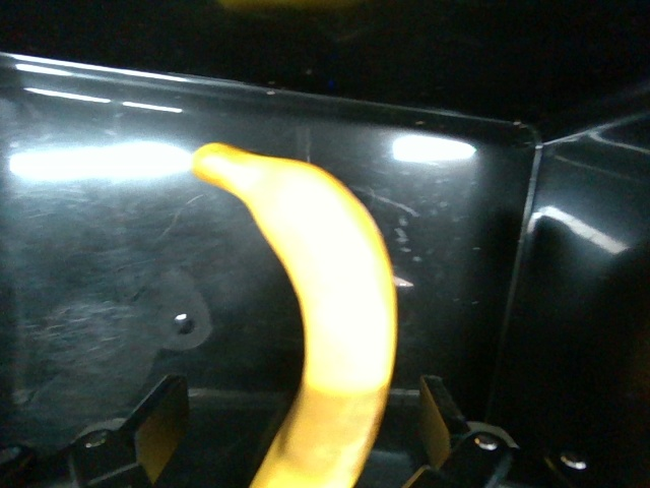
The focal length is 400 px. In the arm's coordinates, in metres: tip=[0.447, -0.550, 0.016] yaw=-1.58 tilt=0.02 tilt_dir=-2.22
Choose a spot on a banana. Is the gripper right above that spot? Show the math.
Banana: at (335, 295)
Where the gripper would land: (303, 397)
Offset right in the image ≈ 0.013 m
Offset up in the image ≈ 0.048 m
Image right, in the arm's axes = (cos(yaw), sin(yaw)) = (cos(-1.58), sin(-1.58)) = (-0.009, -1.000)
Image up, in the arm's axes = (-sin(yaw), cos(yaw)) = (1.000, -0.009)
Move = offset right × image right + offset up × image up = 0.013 × (-0.009, -1.000) + 0.048 × (1.000, -0.009) = (0.048, -0.013) m
New position = tip + move = (0.447, -0.550) + (0.048, -0.013) = (0.495, -0.563) m
Length of the move = √(0.048² + (-0.013)²) = 0.050 m
Lined up (within 0.02 m)? 0.050 ≥ 0.02, so no
